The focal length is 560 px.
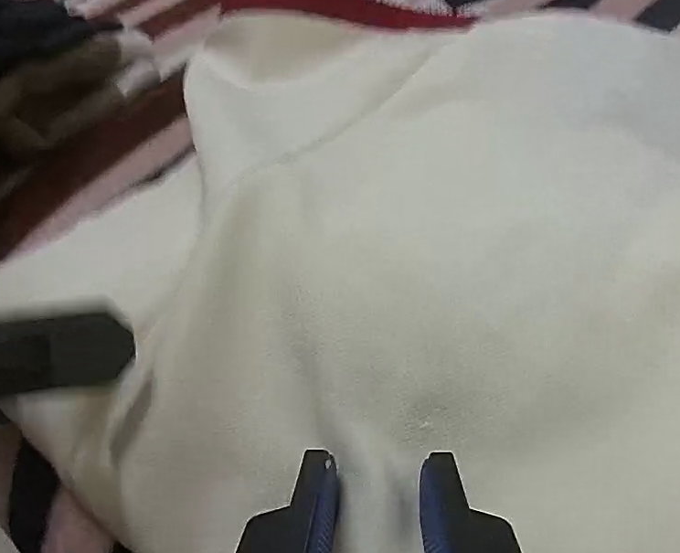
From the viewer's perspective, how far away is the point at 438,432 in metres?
0.123

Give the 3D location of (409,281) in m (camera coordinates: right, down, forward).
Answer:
(0.017, 0.001, 0.140)

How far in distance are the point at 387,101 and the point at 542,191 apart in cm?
7.1

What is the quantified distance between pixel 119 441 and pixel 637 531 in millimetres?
132

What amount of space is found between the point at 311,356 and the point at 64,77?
28.0cm

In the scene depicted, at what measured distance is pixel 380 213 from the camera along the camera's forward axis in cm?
15.7

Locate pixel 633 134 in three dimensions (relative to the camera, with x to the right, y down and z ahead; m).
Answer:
(0.099, -0.050, 0.169)

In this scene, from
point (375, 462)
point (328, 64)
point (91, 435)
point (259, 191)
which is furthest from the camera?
point (328, 64)

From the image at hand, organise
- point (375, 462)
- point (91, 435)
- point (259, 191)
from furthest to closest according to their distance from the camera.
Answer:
point (259, 191) > point (91, 435) > point (375, 462)

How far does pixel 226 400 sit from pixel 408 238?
0.063m

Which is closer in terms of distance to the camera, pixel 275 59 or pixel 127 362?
pixel 127 362

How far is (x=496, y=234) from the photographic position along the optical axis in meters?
0.145

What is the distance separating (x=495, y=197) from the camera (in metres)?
0.155

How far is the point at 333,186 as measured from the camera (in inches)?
6.71

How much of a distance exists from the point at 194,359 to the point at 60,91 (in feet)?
0.853

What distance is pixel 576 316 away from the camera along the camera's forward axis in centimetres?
12.8

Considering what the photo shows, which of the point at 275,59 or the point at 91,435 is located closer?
the point at 91,435

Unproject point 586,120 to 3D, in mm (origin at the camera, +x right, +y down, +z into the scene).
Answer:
(83, -55, 175)

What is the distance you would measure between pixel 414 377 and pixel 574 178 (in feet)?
0.263

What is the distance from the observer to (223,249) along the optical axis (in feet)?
0.523

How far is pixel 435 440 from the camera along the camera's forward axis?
0.400 feet

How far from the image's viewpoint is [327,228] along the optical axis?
0.157 meters

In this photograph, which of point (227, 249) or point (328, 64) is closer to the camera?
point (227, 249)
